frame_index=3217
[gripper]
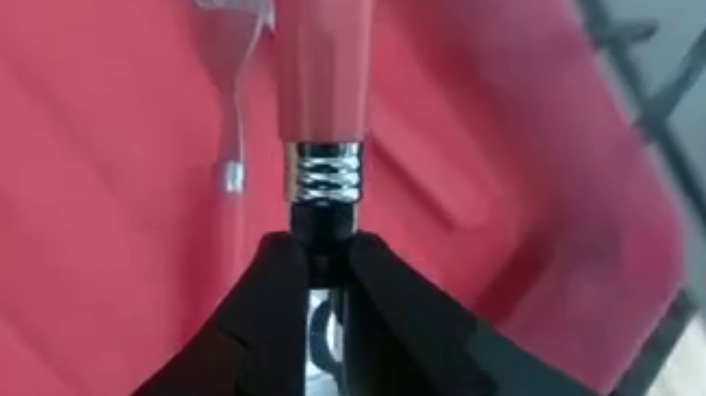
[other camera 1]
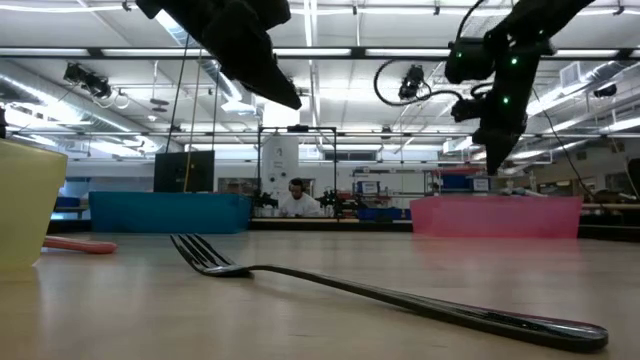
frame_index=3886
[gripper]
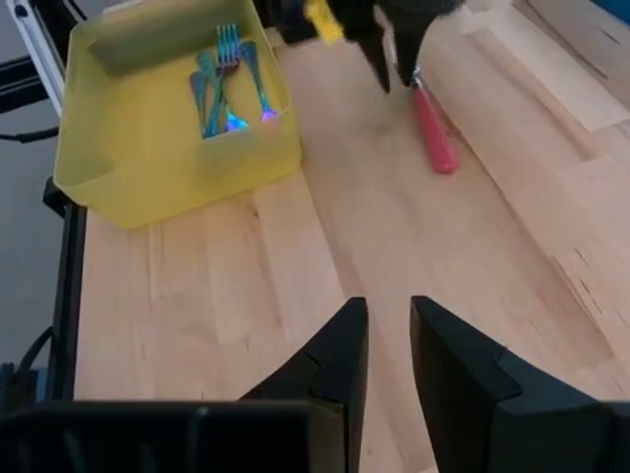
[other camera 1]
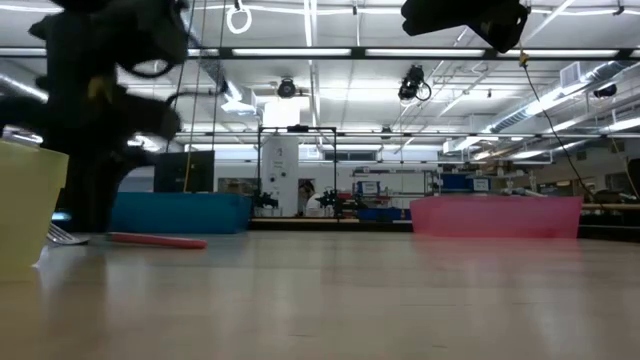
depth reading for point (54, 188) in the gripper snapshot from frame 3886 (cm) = 41.9
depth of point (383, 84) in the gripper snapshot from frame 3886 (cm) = 38.0
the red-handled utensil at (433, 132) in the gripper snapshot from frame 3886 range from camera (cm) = 36.0
